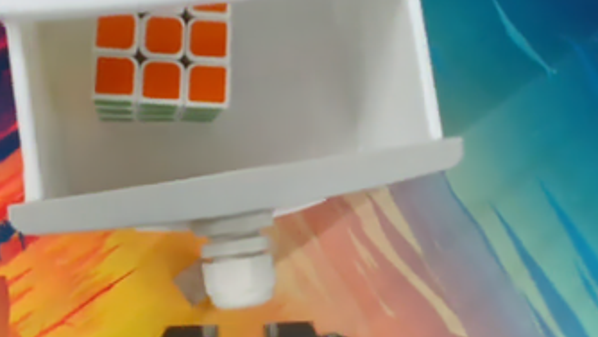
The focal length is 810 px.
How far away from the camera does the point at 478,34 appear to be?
1.698 ft

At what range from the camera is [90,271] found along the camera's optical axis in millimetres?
457

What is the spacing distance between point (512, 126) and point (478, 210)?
0.190ft

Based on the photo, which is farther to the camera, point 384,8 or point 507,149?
point 507,149

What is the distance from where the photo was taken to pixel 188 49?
1.046 feet

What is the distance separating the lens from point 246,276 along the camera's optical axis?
1.013ft

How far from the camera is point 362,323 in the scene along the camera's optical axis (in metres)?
0.486

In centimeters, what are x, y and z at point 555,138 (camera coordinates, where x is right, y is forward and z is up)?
(16.0, 52.0, 1.9)

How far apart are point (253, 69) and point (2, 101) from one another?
0.538ft

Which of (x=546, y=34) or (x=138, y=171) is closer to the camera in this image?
(x=138, y=171)

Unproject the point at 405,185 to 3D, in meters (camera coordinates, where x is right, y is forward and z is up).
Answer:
(0.065, 0.498, -0.010)

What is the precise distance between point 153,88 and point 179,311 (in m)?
0.188

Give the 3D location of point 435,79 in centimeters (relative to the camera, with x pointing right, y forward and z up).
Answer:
(8.5, 50.9, 5.5)

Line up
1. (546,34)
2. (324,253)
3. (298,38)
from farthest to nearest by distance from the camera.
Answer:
(546,34) → (324,253) → (298,38)

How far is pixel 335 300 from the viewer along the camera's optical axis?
19.07 inches

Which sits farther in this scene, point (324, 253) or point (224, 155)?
point (324, 253)

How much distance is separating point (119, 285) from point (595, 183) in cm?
30.0

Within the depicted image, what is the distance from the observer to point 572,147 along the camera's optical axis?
52.2 centimetres

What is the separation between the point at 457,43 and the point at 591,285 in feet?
0.556

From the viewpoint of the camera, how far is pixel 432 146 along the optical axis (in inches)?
12.08

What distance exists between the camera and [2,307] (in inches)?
17.56

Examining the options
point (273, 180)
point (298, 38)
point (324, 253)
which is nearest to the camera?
point (273, 180)
